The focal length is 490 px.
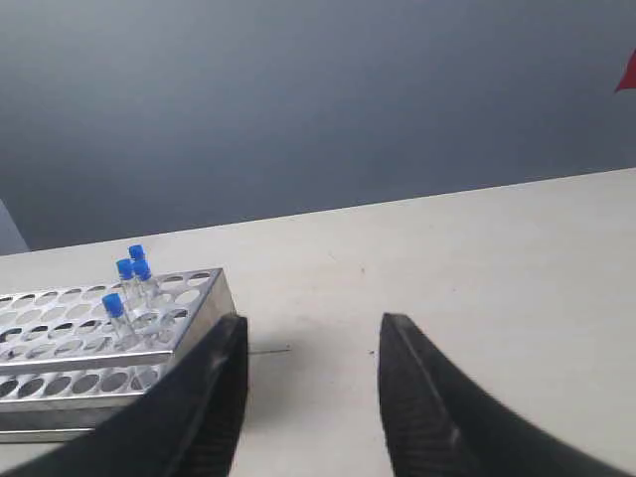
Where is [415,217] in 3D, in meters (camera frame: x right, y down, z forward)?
(0.129, 0.000, 0.635)

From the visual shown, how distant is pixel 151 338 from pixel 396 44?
72.2cm

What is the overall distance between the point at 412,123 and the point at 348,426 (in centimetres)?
70.7

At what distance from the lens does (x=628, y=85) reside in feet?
2.821

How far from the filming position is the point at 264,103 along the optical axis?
38.67 inches

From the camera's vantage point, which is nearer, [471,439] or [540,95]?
[471,439]

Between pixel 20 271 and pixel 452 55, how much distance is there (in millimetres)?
803

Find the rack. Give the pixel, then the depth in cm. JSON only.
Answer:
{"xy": [100, 348], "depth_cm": 37.0}

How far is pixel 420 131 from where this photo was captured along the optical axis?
3.169 ft

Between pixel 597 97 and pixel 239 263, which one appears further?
pixel 597 97

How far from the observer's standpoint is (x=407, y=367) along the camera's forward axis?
0.092m

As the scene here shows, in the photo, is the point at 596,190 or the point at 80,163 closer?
the point at 596,190

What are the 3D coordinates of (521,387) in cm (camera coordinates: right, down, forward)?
(14.9, 12.4, 36.1)

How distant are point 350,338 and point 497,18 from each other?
675mm

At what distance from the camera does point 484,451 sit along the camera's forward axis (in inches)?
2.57

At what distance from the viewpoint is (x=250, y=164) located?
1048 millimetres

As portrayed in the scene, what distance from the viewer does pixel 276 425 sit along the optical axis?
377 millimetres

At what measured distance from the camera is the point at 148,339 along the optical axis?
363mm
